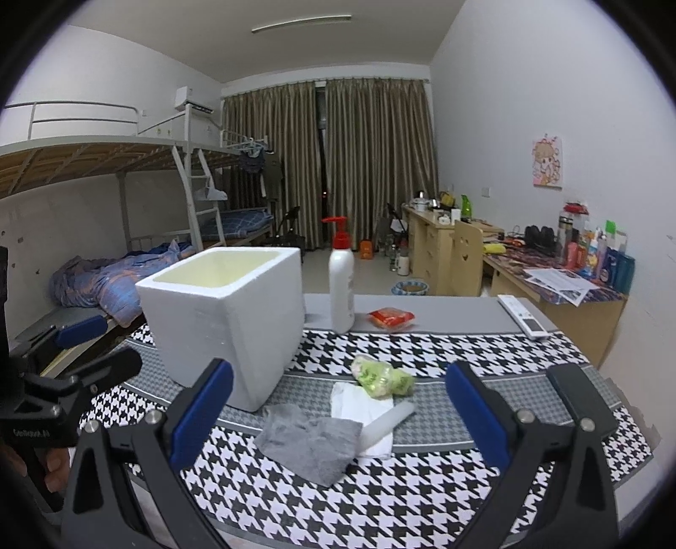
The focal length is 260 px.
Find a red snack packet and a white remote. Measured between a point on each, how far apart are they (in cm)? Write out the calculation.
Red snack packet: at (393, 319), depth ≈ 45.2 cm
White remote: at (512, 305), depth ≈ 48.1 cm
Difference in the image plane ≈ 29.0 cm
Depth difference = 48.1 - 45.2 = 2.9 cm
Distance = √(difference in the image plane² + depth difference²) = √(29.0² + 2.9²) = 29.1 cm
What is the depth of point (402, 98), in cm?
303.1
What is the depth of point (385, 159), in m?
3.432
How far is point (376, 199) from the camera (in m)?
3.677
